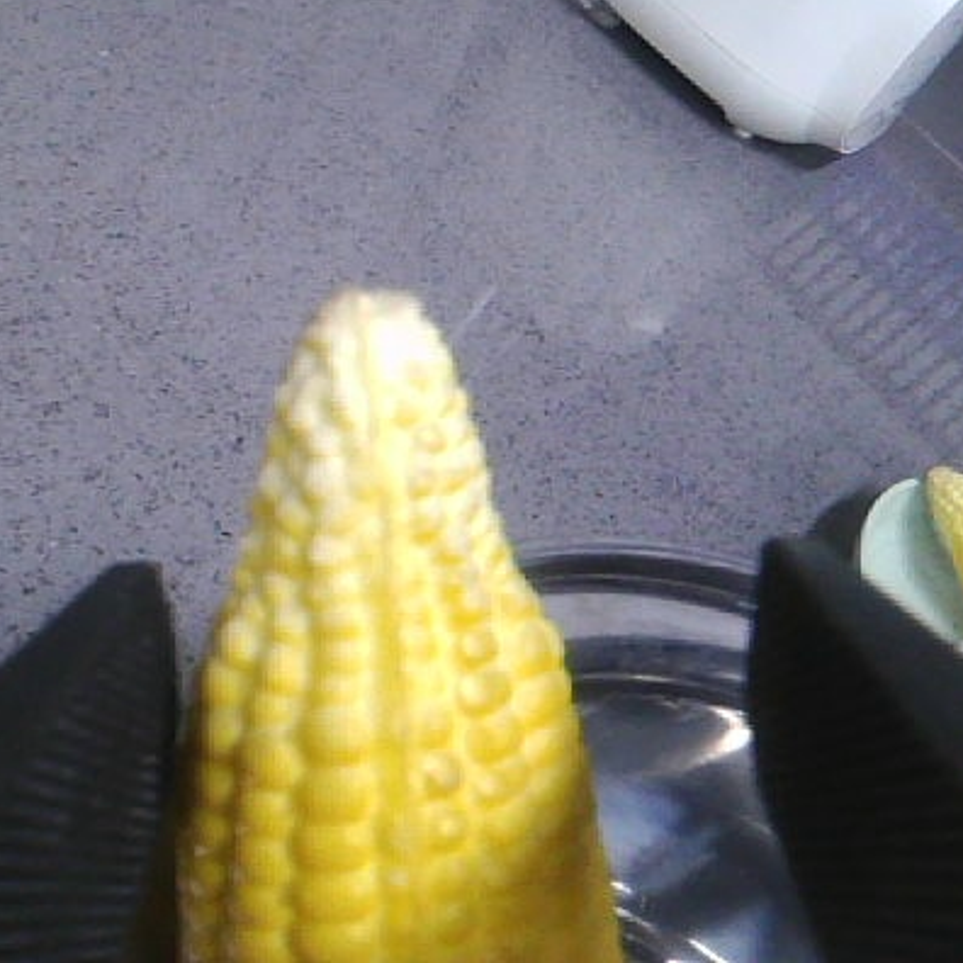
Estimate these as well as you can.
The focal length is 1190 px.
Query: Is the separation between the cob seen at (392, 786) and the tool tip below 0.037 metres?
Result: yes
